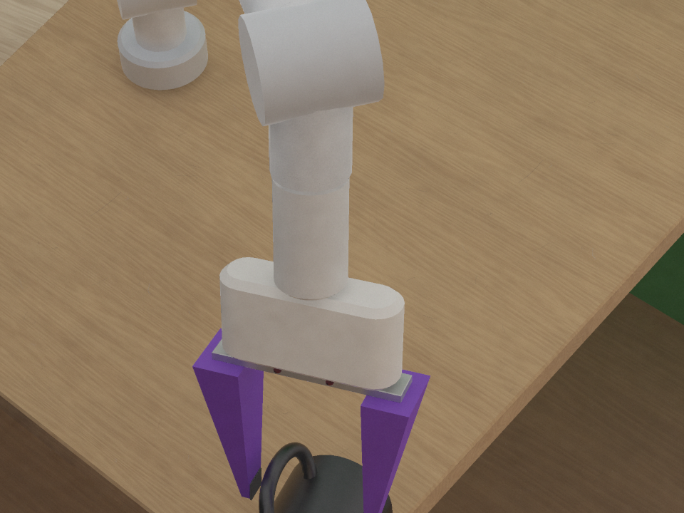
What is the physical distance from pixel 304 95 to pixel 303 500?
0.322 metres

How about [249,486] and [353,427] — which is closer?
[249,486]

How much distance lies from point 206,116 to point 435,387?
35.1 cm

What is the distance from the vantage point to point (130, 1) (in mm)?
1324

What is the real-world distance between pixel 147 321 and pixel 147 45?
0.917ft

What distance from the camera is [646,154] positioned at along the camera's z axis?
1342 millimetres

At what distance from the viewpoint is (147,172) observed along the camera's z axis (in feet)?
4.404

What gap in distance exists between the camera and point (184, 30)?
1.391 meters

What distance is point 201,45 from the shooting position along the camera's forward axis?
139.5cm

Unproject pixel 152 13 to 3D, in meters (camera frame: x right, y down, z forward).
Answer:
(-0.164, -0.212, 1.351)

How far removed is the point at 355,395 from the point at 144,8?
394 millimetres

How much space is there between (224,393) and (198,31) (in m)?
0.527

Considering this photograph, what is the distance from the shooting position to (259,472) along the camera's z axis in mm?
1026

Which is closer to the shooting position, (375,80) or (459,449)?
(375,80)

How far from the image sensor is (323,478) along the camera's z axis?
1.044 metres

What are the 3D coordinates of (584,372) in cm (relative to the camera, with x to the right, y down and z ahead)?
(35.0, 16.7, 224.3)

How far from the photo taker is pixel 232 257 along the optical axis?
4.202 ft

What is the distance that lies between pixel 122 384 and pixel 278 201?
377 mm

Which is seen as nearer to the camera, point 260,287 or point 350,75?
point 350,75

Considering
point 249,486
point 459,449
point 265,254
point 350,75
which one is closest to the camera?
point 350,75

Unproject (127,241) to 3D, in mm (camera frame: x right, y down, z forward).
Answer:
(-179, -12, 1294)

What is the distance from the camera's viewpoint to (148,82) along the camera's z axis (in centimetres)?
139.5

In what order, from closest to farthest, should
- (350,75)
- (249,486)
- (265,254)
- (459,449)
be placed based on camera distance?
(350,75)
(249,486)
(459,449)
(265,254)
